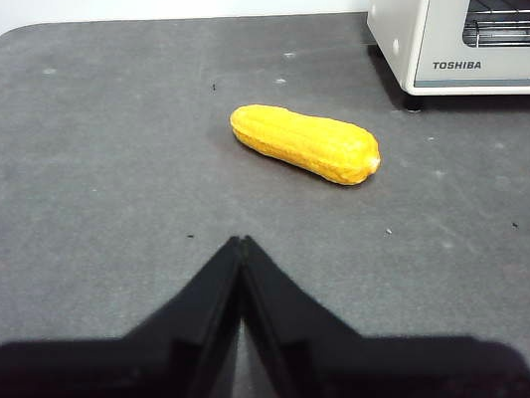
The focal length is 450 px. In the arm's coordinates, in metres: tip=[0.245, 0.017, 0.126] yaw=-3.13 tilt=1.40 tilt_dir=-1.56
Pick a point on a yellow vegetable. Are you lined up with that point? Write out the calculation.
Yellow vegetable: pixel (337, 149)
Where the gripper would land if it went straight down: below the picture
Offset right in the picture ≈ 0.068 m
Offset up in the picture ≈ 0.195 m
Picture right, in the arm's axes = (cos(yaw), sin(yaw)) = (cos(-3.13), sin(-3.13)) = (-1.000, -0.012)
Picture up, in the arm's axes = (-sin(yaw), cos(yaw)) = (0.012, -1.000)
Move = offset right · picture right + offset up · picture up = 0.068 · (-1.000, -0.012) + 0.195 · (0.012, -1.000) = (-0.066, -0.196) m
Target = tip + move = (0.245, 0.017) + (-0.066, -0.196) = (0.179, -0.179) m
Distance to move = √((-0.066)² + (-0.196)²) = 0.207 m
Lined up (within 0.02 m)? 0.207 ≥ 0.02, so no
